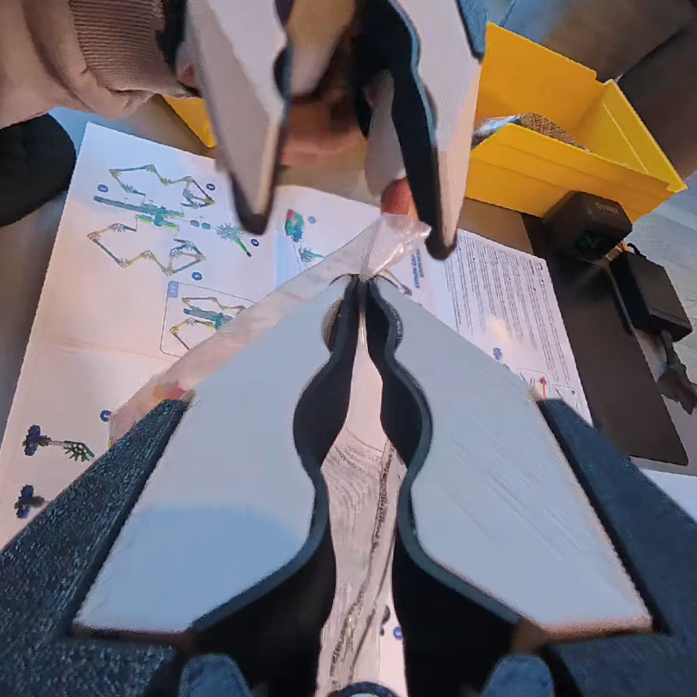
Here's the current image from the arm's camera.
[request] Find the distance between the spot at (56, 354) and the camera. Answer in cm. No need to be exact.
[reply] 34
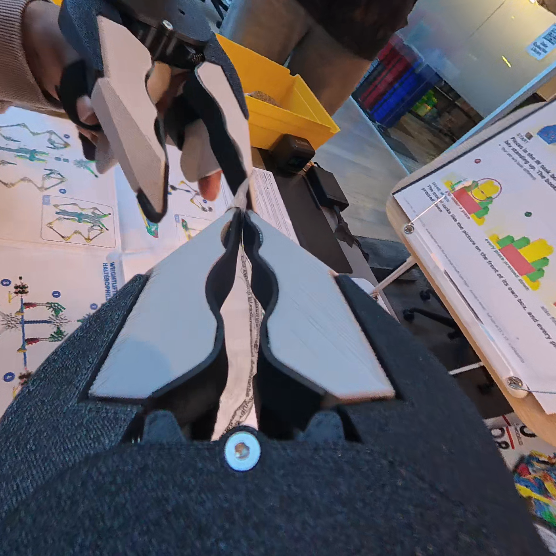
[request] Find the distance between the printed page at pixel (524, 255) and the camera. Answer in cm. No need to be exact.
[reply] 38
